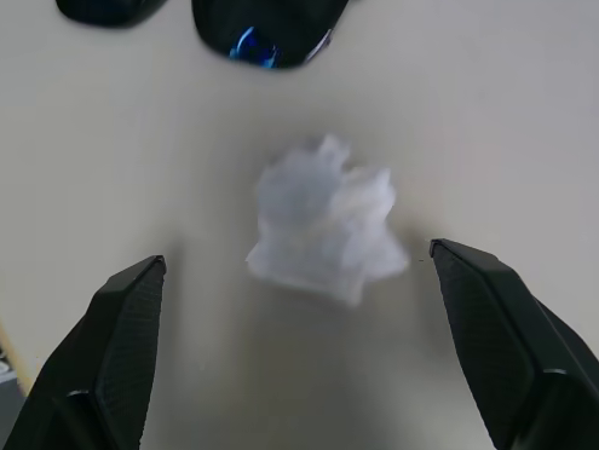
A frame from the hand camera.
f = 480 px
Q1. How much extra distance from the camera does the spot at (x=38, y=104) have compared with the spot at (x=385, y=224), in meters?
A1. Estimated 0.034 m.

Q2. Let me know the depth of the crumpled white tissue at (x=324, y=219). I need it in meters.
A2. Roughly 0.161 m.

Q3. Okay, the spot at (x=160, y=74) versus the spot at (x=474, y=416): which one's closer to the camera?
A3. The spot at (x=474, y=416) is nearer the lens.

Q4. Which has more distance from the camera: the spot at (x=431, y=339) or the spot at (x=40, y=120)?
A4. It would be the spot at (x=40, y=120).

